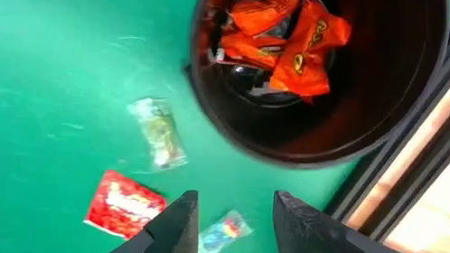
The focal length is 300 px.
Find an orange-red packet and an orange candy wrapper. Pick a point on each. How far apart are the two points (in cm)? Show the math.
Orange-red packet: at (256, 14), depth ~ 23.6 cm
Orange candy wrapper: at (322, 32), depth ~ 24.2 cm
Gap across the image ~ 5.7 cm
Depth gap = 24.2 - 23.6 = 0.6 cm
Distance = sqrt(gap across the image**2 + depth gap**2) = sqrt(5.7**2 + 0.6**2) = 5.7 cm
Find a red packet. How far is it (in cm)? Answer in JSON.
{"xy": [127, 204], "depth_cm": 31.9}
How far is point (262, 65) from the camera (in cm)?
25.5
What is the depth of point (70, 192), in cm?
32.1
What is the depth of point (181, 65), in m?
0.277
